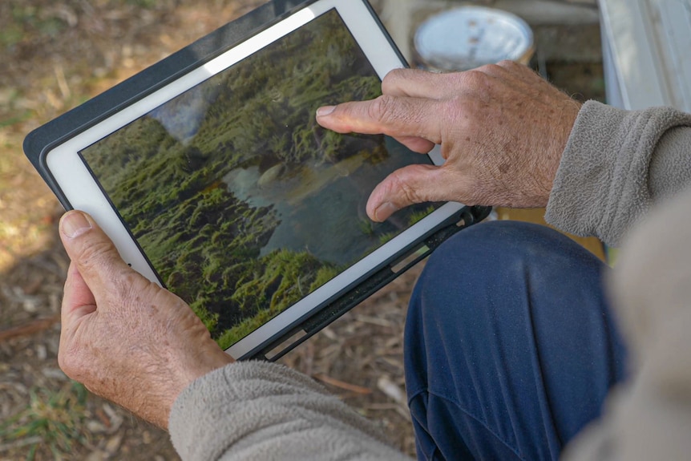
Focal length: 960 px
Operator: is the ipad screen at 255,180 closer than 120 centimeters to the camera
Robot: yes
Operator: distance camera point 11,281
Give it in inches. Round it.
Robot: Close to 35 inches.
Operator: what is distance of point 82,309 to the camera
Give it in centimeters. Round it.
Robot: 58 centimeters from the camera.
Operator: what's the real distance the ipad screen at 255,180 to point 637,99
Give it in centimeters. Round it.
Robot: I'd say 39 centimeters.
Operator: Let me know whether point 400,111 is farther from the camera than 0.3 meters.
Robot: yes
